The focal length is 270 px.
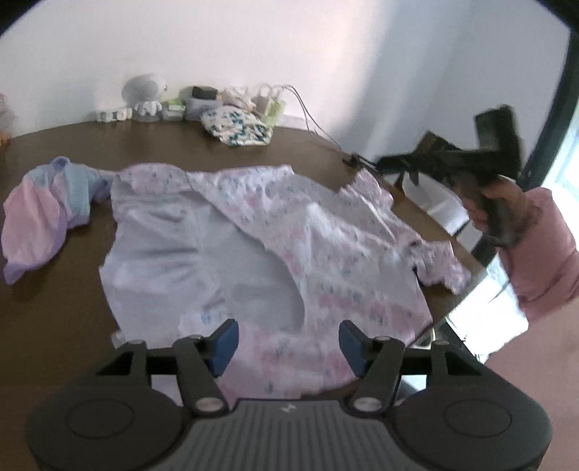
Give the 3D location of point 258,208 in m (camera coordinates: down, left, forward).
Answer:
(-0.076, 0.043, 0.380)

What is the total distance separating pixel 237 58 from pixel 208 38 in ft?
0.38

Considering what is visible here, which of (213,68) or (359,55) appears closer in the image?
(213,68)

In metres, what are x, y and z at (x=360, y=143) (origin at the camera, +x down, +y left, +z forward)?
(-0.538, -0.326, 1.113)

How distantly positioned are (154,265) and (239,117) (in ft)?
1.65

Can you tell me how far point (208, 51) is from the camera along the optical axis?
22.43 inches

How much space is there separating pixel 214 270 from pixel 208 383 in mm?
208

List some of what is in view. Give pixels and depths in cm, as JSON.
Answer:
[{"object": "floral dress", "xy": [308, 232], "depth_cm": 36.8}, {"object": "worktop", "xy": [65, 290], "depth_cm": 19.7}]

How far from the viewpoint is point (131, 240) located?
246 millimetres

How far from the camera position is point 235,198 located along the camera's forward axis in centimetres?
37.4

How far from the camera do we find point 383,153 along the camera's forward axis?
1230mm

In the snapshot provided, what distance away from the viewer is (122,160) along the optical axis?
400 millimetres

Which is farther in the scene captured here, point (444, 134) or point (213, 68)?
point (444, 134)

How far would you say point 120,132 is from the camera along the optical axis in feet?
1.63

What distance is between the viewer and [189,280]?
0.804 ft

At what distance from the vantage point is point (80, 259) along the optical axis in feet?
0.75

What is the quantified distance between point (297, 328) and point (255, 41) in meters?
0.81
